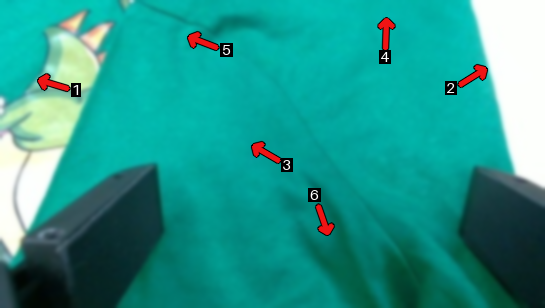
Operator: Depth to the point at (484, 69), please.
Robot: 120 mm
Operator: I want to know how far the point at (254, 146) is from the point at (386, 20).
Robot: 86 mm
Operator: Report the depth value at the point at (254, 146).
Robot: 93 mm
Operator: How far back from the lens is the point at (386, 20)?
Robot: 131 mm
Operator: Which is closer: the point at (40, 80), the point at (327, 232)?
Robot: The point at (327, 232)
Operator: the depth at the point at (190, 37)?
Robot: 130 mm
